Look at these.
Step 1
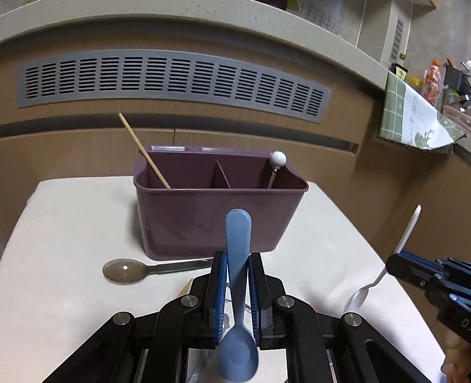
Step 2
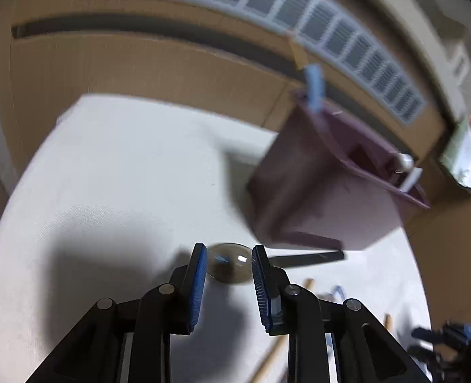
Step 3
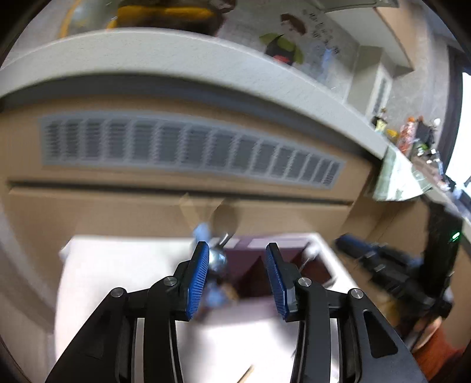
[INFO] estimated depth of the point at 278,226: 40.2cm.
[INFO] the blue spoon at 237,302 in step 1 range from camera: 11.9cm.
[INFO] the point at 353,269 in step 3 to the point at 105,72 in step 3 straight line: 116.6cm.
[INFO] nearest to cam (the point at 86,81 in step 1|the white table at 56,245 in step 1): The white table at 56,245 in step 1.
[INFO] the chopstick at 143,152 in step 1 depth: 22.6cm.
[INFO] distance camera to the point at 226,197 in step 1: 21.6cm.
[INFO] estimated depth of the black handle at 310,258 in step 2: 18.6cm.
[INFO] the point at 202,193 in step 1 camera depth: 20.4cm.
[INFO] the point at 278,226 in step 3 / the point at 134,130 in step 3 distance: 34.3cm.
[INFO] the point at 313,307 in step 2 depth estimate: 6.5cm.
